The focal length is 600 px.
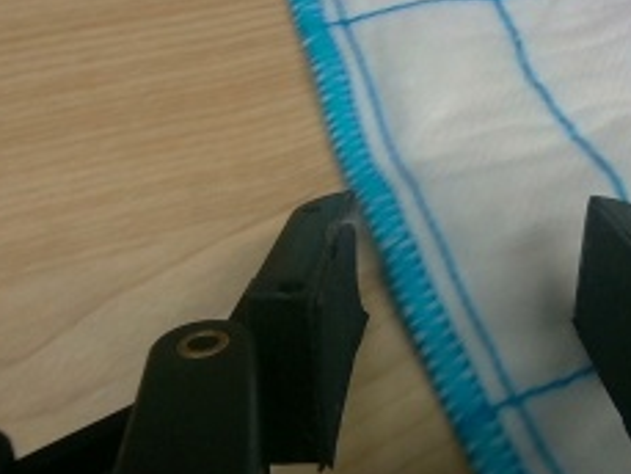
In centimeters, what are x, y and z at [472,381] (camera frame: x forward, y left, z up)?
(10.2, -2.7, -2.5)

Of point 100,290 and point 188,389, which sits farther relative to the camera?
point 100,290

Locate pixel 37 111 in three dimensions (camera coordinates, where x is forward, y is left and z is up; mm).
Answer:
(139, 59, 27)

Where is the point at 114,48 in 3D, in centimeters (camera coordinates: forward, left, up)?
(14.7, 4.6, 4.4)

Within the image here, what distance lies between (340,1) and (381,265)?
0.07 metres

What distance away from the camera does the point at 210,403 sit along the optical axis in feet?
0.21

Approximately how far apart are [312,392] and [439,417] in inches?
1.36

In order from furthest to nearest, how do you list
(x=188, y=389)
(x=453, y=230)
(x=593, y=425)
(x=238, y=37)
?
(x=238, y=37) > (x=453, y=230) > (x=593, y=425) > (x=188, y=389)

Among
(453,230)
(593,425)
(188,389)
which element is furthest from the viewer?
(453,230)

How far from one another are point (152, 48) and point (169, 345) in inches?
3.73

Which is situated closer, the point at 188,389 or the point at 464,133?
the point at 188,389

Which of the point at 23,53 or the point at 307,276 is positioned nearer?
the point at 307,276

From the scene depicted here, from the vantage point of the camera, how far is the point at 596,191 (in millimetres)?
117

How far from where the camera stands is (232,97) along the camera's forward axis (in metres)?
0.14

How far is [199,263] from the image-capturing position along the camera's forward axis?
11.8 centimetres

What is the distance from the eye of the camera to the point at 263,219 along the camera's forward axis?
0.12m

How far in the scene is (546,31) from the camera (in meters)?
0.14

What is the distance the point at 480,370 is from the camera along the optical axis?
10.2 centimetres

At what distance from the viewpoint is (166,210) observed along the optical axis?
124 mm

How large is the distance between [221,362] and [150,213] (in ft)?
0.20

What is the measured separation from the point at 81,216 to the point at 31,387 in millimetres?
33

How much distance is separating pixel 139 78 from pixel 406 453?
0.10 m

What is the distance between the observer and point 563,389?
0.10 metres
